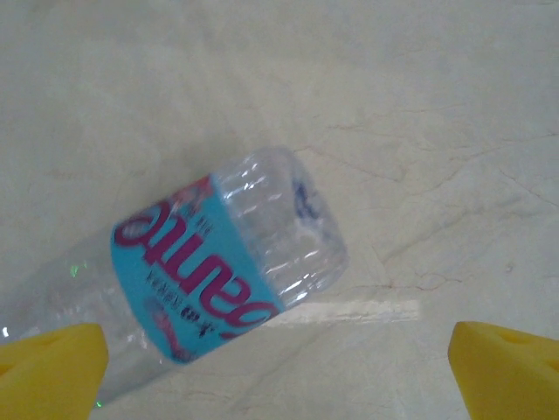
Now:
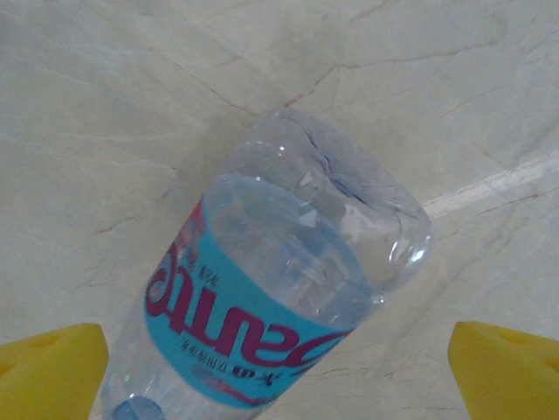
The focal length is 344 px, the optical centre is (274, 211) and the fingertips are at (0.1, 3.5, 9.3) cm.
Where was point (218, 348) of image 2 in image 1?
[183, 286]
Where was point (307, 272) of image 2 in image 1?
[277, 245]
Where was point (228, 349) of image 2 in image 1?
[190, 288]
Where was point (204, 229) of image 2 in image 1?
[211, 194]
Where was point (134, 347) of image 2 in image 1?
[81, 273]
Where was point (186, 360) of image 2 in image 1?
[144, 291]
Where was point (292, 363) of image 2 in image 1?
[230, 320]
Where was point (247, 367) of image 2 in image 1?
[196, 310]
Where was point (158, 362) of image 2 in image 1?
[109, 289]
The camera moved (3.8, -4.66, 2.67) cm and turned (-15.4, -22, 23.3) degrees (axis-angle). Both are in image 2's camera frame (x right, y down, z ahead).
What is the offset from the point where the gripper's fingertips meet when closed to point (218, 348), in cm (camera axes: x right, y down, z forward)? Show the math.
Same point in image 1: (183, 286)
Lens distortion: small
Without the rotation = (183, 286) rotated by (15.4, 22, -23.3) degrees = (332, 195)
Shift in y = 195 - 348 = -153 px
Pixels from centre = 195 - 211 = -16 px
Depth = (focal length × move down - pixels from centre × move ahead) / shift = (344 × (-4.66) - (-16) × 2.67) / (-153) = (-1603.04 - (-42.72)) / (-153) = -1560.32 / (-153) = 10.2 cm
Right of the camera = (x - centre x) × depth / focal length = (218 - 274) × 10.2 / 344 = -1.7 cm
Down from the camera = (y - centre y) × depth / focal length = (348 - 211) × 10.2 / 344 = 4.1 cm
Offset = (right, down, depth) - fingertips = (-1.7, 4.1, 10.2) - (0.1, 3.5, 9.3) = (-1.8, 0.6, 0.9) cm
Would closing now pinch that exact spot? maybe
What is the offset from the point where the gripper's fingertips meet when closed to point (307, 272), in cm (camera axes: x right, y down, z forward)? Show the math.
Same point in image 1: (277, 245)
Lens distortion: small
Without the rotation = (277, 245) rotated by (15.4, 22, -23.3) degrees = (409, 119)
Shift in y = 119 - 272 = -153 px
Pixels from centre = 119 - 211 = -92 px
Depth = (focal length × move down - pixels from centre × move ahead) / shift = (344 × (-4.66) - (-92) × 2.67) / (-153) = (-1603.04 - (-245.64)) / (-153) = -1357.4 / (-153) = 8.9 cm
Right of the camera = (x - centre x) × depth / focal length = (307 - 274) × 8.9 / 344 = 0.9 cm
Down from the camera = (y - centre y) × depth / focal length = (272 - 211) × 8.9 / 344 = 1.6 cm
Offset = (right, down, depth) - fingertips = (0.9, 1.6, 8.9) - (0.1, 3.5, 9.3) = (0.8, -1.9, -0.4) cm
Would closing now pinch that exact spot? no
